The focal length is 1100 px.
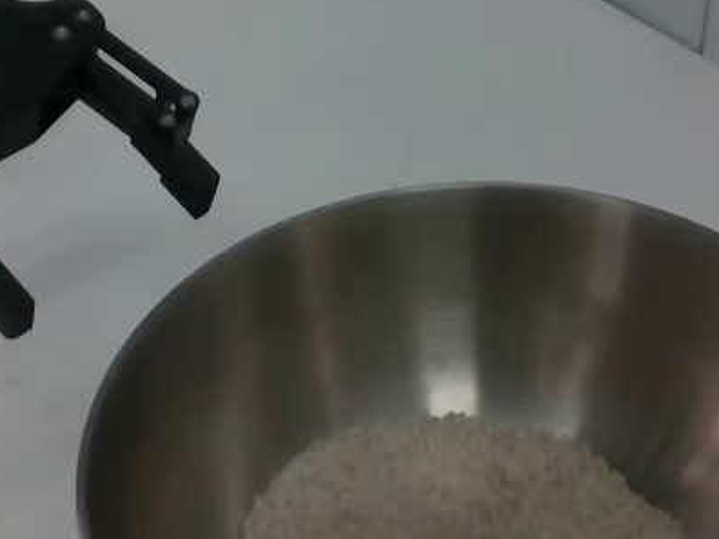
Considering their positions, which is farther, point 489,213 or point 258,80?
point 258,80

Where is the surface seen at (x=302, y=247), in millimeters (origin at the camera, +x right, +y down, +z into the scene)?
(-21, -8, 398)

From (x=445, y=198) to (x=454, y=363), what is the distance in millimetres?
63

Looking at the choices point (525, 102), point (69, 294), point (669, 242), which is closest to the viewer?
point (669, 242)

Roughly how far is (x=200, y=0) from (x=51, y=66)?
40.9 cm

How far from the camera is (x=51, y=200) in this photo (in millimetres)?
551

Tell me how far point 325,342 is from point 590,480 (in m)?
0.105

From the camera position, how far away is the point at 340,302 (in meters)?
0.406

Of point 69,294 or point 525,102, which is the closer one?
point 69,294

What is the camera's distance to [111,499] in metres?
0.318

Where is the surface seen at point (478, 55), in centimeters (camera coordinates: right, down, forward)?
(6.9, -12.4, 63.6)

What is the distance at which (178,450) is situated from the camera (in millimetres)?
359

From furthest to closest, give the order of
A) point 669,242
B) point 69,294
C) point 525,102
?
1. point 525,102
2. point 69,294
3. point 669,242

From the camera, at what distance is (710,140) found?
54.8 centimetres

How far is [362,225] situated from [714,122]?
246 mm

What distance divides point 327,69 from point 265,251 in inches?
10.52

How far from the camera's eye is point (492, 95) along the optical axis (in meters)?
0.600

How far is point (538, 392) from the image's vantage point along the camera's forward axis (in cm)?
40.3

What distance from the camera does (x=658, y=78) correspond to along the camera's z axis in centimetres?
59.8

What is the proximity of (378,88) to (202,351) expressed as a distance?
28.1cm

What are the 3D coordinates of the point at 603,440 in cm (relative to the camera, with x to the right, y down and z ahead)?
(8.5, 6.0, 38.9)

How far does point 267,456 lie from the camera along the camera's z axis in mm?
390

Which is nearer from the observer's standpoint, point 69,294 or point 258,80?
point 69,294
